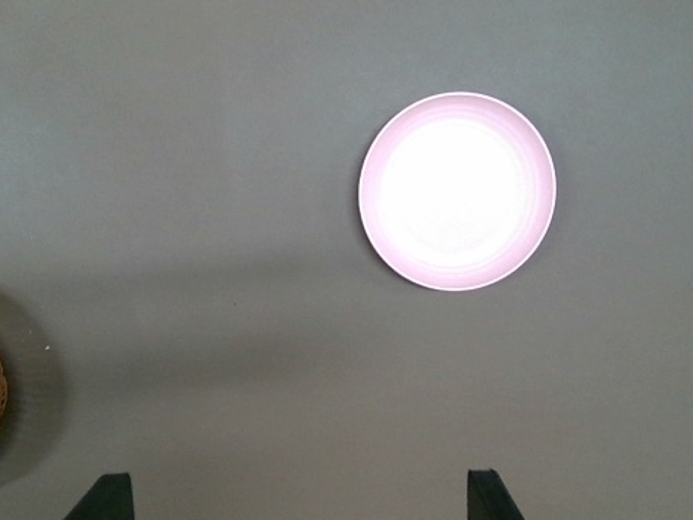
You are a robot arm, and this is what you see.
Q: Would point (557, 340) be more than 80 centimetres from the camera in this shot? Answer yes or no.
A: no
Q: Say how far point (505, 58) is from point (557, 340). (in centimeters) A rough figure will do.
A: The direct distance between point (505, 58) and point (557, 340) works out to 30 centimetres.
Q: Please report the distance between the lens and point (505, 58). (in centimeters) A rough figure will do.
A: From where the picture was taken, point (505, 58) is about 57 centimetres away.
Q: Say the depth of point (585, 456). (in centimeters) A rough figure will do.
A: From the lens, point (585, 456) is about 63 centimetres away.
